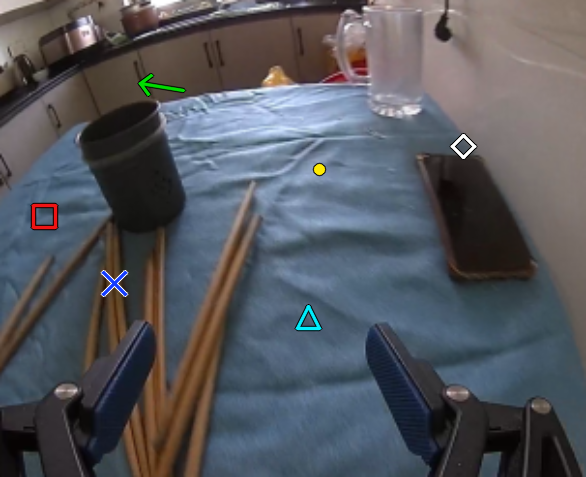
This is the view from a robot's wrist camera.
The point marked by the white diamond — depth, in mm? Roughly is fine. roughly 340mm
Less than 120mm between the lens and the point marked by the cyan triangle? no
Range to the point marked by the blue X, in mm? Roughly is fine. roughly 229mm
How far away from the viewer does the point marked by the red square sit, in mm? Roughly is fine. roughly 320mm
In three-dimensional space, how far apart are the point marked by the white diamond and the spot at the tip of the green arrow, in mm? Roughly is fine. roughly 1537mm
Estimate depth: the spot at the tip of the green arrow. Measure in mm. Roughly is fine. roughly 1340mm
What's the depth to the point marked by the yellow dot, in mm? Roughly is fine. roughly 322mm
